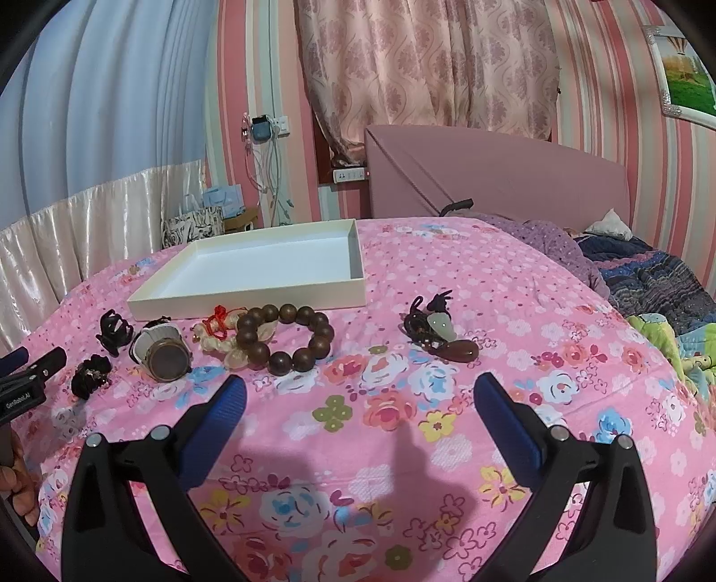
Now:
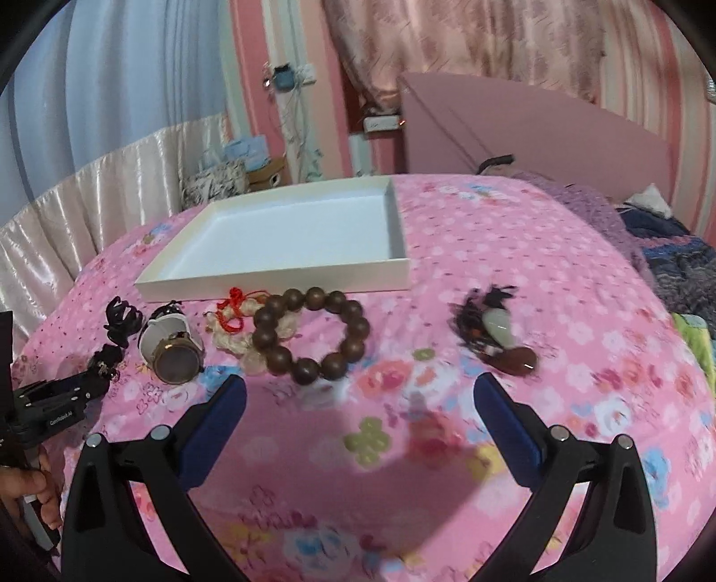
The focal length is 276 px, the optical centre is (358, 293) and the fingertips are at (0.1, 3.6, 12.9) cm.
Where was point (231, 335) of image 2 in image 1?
[217, 338]
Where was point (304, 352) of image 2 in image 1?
[279, 352]
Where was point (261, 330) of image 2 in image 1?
[244, 330]
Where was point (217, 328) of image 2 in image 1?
[204, 335]
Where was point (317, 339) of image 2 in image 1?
[289, 343]
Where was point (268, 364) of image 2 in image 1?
[249, 358]
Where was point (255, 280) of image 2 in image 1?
[237, 297]
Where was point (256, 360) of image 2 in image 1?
[238, 357]
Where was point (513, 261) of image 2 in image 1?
[458, 280]
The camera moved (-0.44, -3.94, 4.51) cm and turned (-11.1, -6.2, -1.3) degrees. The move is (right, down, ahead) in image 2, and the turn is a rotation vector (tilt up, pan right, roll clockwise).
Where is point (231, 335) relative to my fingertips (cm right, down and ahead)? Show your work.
Same point in image 1: (217, 338)
Lens distortion: large, but it has little effect on this depth
Without the rotation = (217, 338) rotated by (11.1, 6.2, 1.3) degrees = (254, 281)
Shift in y = 281 - 335 = -54 px
Pixels from centre = 281 - 293 = -12 px
Depth = (focal length * move down - pixels from centre * move ahead) / shift = (276 * (-3.94) - (-12) * 4.51) / (-54) = (-1087.44 - (-54.12)) / (-54) = -1033.32 / (-54) = 19.1 cm
Right of the camera ≈ -9.6 cm
Down from the camera ≈ 3.1 cm
Offset = (right, down, depth) - fingertips = (-9.6, 3.1, 19.1) - (0.1, 3.6, 12.9) = (-9.7, -0.5, 6.2) cm
Is that point where the fingertips would close? no
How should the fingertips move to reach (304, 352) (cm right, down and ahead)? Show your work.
Same point in image 1: (279, 352)
Lens distortion: small
Without the rotation = (279, 352) rotated by (11.1, 6.2, 1.3) degrees = (311, 295)
Shift in y = 295 - 352 = -57 px
Pixels from centre = 295 - 293 = 2 px
Depth = (focal length * move down - pixels from centre * move ahead) / shift = (276 * (-3.94) - 2 * 4.51) / (-57) = (-1087.44 - 9.02) / (-57) = -1096.46 / (-57) = 19.2 cm
Right of the camera = (x - centre x) * depth / focal length = (304 - 358) * 19.2 / 276 = -3.8 cm
Down from the camera = (y - centre y) * depth / focal length = (352 - 293) * 19.2 / 276 = 4.1 cm
Offset = (right, down, depth) - fingertips = (-3.8, 4.1, 19.2) - (0.1, 3.6, 12.9) = (-3.9, 0.5, 6.3) cm
Is that point where the fingertips would close? no
